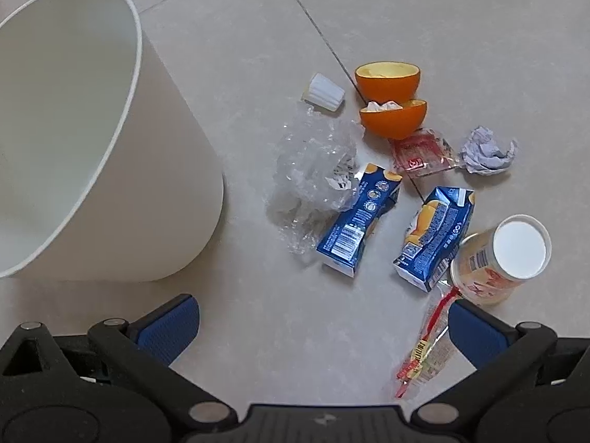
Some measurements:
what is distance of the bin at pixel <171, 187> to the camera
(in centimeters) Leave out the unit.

28.8

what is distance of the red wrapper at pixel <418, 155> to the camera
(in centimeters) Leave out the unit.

42.6

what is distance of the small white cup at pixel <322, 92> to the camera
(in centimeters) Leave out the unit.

45.8

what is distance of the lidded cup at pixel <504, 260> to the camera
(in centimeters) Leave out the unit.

29.8

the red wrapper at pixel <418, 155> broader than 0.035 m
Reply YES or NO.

YES.

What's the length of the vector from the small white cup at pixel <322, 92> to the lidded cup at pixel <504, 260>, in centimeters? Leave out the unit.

28.6

